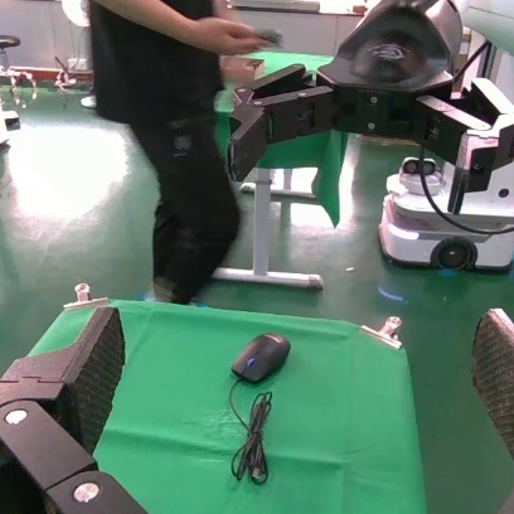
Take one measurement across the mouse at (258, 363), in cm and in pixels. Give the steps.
Actual span ≈ 9.4 cm
Endpoints: (244, 381), (281, 335)
Span in the image = sqrt((281 - 244)^2 + (381 - 335)^2) = 59 px
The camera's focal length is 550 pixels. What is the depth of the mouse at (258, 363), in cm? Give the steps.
Depth = focal length * actual span / span in the image = 550 * 9.4 / 59 = 87.6 cm
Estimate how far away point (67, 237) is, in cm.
269.5
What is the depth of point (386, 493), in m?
0.674
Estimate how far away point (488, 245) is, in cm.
244.7
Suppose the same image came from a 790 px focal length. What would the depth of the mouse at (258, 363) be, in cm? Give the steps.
Depth = focal length * actual span / span in the image = 790 * 9.4 / 59 = 125.9 cm
